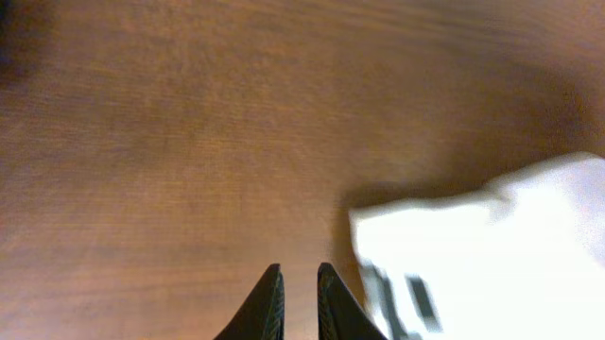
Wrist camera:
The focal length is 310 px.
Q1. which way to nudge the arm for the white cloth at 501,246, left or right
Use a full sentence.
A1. To reach the white cloth at 501,246, the hand has to go right.

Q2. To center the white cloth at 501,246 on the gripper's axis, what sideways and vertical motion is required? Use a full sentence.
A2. The in-plane displacement from the gripper axis to the white cloth at 501,246 amounts to 127 millimetres to the right and 56 millimetres down.

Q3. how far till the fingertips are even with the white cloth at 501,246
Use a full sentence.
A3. Along the tool axis, the white cloth at 501,246 sits beyond the tool tip by 82 millimetres.

